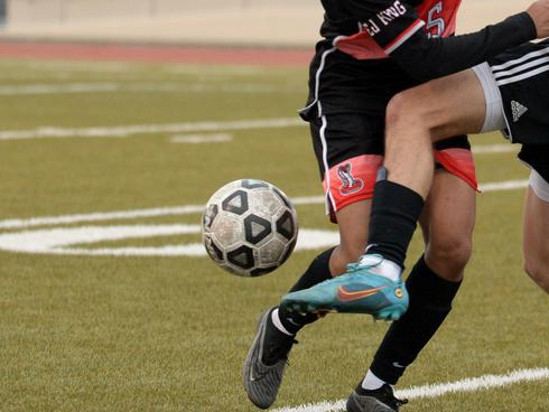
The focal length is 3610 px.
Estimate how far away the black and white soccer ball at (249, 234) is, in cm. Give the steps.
Edges: (249, 178), (249, 277)
Physical size ≈ 30.5 cm
Apparent size = 277 - 178 = 99 px
Distance = focal length × physical size / apparent size = 3610 × 30.5 / 99 = 1112.2 cm
